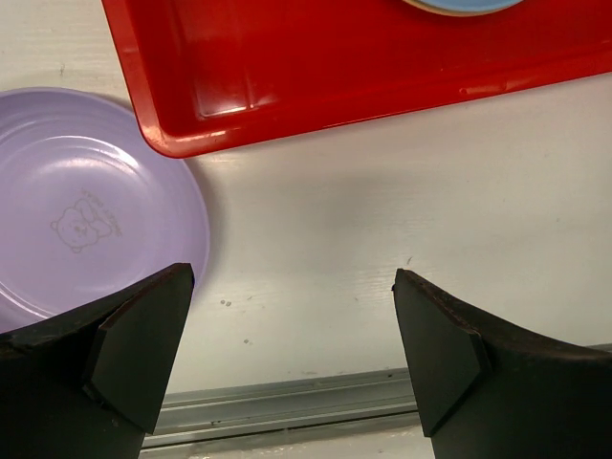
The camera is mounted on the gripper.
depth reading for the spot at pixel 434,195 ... 32.2 cm
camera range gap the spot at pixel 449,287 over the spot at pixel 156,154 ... 6.3 cm
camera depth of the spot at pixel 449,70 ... 29.6 cm
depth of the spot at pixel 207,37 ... 26.8 cm
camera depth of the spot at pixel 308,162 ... 30.1 cm
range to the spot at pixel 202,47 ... 26.9 cm
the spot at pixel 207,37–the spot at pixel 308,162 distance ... 11.5 cm
